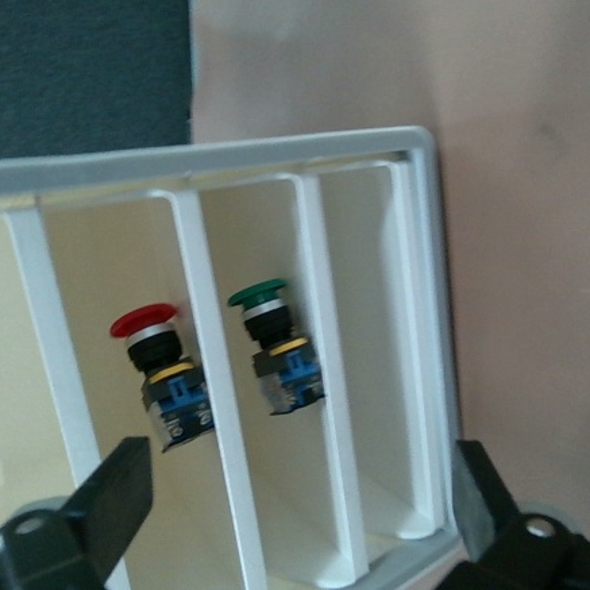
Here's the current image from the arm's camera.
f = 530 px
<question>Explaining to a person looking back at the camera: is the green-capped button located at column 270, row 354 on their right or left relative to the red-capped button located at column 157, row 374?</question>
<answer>left</answer>
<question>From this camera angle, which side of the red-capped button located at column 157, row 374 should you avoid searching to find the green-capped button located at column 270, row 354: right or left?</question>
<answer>left</answer>
